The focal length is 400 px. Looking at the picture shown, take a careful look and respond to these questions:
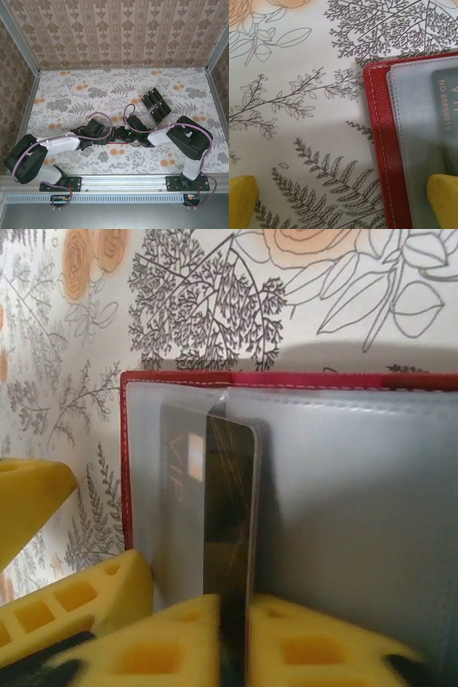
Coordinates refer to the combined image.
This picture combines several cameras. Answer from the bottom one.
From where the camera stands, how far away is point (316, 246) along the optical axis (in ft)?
0.29

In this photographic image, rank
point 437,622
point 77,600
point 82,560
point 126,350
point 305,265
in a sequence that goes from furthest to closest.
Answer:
1. point 82,560
2. point 126,350
3. point 77,600
4. point 305,265
5. point 437,622

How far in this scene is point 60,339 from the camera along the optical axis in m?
0.22

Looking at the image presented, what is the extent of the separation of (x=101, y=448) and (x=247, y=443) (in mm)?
113

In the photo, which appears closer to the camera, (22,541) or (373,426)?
(373,426)

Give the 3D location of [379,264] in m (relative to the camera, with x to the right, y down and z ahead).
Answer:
(0.029, -0.038, 0.076)

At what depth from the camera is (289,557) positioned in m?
0.09

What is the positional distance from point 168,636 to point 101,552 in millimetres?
129

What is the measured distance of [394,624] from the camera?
7.2 centimetres

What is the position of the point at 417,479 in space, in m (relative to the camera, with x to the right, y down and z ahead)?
(0.031, 0.004, 0.066)

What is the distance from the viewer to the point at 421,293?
71mm

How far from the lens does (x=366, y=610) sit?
0.248 feet

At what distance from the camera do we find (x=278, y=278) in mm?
96

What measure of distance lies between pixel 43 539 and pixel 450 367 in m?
0.27

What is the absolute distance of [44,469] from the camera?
19.1 cm

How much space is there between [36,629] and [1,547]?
105 mm

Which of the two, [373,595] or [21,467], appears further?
[21,467]
